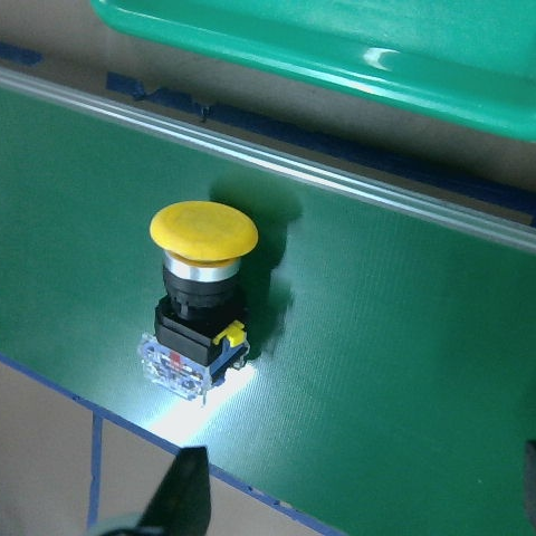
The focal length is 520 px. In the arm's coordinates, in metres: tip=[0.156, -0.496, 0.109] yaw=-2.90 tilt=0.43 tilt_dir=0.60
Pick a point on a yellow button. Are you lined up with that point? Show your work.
Yellow button: at (202, 231)
Where the gripper would land: (404, 385)
Offset right in the picture: about -0.071 m
Offset up in the picture: about 0.062 m
Picture right, in the arm's axes = (cos(yaw), sin(yaw)) = (cos(-2.90), sin(-2.90)) = (-0.971, -0.239)
Picture up, in the arm's axes = (-sin(yaw), cos(yaw)) = (0.239, -0.971)
Move = offset right * picture right + offset up * picture up = -0.071 * (-0.971, -0.239) + 0.062 * (0.239, -0.971) = (0.084, -0.043) m
New position = tip + move = (0.156, -0.496) + (0.084, -0.043) = (0.240, -0.539) m
Distance to move = sqrt(0.084^2 + (-0.043)^2) = 0.094 m
Lined up (within 0.02 m)? 0.094 >= 0.02, so no
